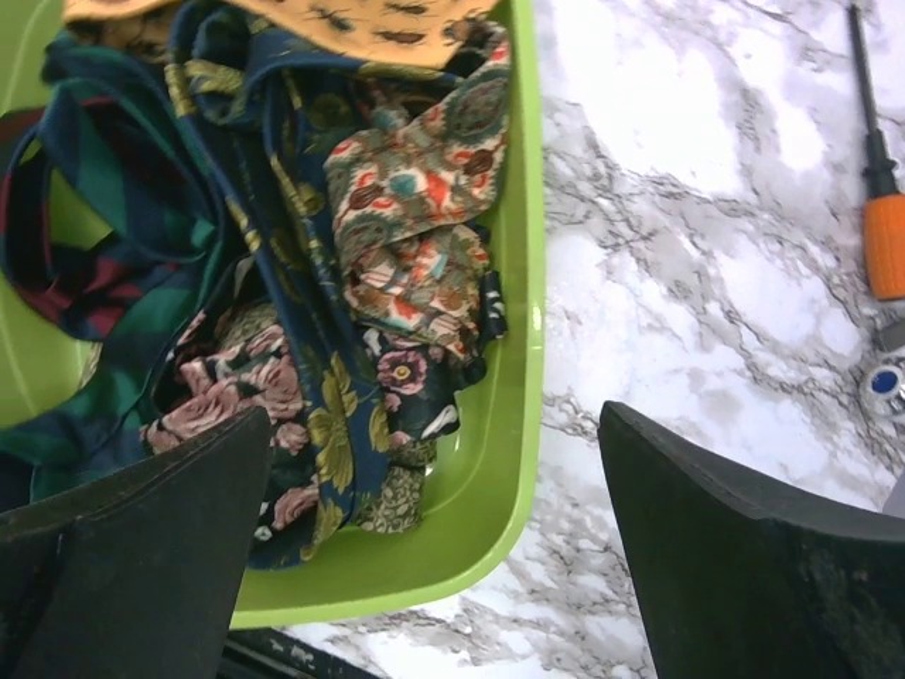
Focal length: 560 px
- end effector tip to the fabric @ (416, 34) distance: 18.5 centimeters
